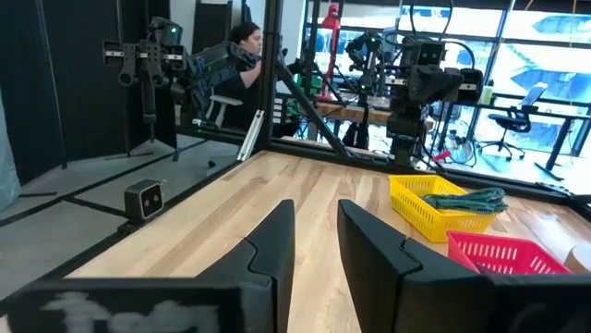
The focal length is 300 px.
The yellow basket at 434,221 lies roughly 388 millimeters from the fingertips.
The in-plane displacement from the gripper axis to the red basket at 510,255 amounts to 263 millimeters to the right and 184 millimeters down.
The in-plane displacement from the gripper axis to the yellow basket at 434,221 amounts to 195 millimeters to the right and 176 millimeters down.
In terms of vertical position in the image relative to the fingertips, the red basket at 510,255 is further down.
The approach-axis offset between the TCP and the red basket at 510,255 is 217 millimeters.
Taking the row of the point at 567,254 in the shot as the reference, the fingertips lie above it.
